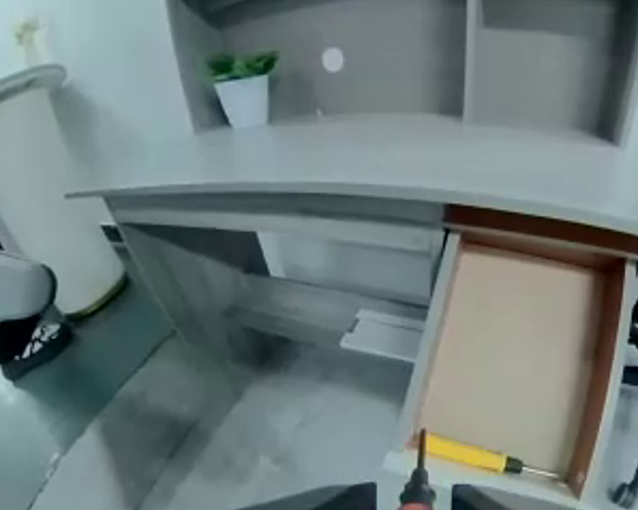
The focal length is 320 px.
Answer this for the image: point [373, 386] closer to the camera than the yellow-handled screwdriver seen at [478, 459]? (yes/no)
no

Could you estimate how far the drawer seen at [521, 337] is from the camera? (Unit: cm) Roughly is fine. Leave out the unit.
30

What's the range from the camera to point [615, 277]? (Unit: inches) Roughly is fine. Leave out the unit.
10

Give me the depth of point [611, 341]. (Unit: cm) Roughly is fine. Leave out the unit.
22

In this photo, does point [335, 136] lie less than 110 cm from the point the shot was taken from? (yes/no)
yes

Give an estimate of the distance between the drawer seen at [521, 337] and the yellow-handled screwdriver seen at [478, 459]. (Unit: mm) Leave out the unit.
143

